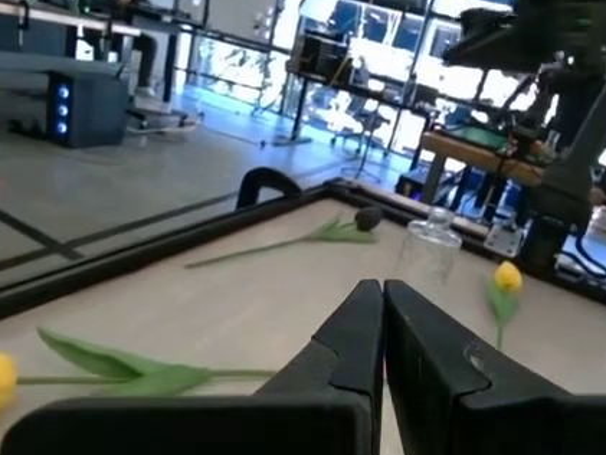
The point at [528, 64] is at a depth of 415 mm.
The depth of the point at [238, 307] is 453 mm.
Depth-wise, of the point at [52, 295] and the point at [58, 23], the nearer is the point at [52, 295].
Looking through the camera, the point at [395, 66] is about 3948 mm away.
Relative to the camera, the point at [89, 172] sits at a depth of 2927 mm.
distance from the point at [52, 295] to the point at [89, 172] is roughly 2779 mm
